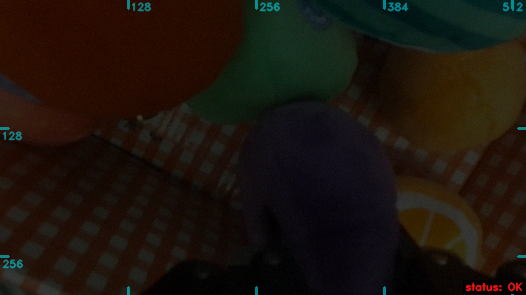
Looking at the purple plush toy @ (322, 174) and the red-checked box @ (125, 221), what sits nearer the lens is the purple plush toy.
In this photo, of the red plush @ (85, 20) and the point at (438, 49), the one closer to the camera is the red plush @ (85, 20).
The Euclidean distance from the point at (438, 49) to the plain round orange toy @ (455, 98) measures 3 centimetres.
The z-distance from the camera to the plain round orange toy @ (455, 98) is 19 centimetres.
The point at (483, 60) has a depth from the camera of 19 centimetres.
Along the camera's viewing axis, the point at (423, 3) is 15 centimetres out.
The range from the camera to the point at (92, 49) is 11 centimetres.
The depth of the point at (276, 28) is 16 centimetres.
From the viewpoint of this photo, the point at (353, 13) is 15 centimetres away.
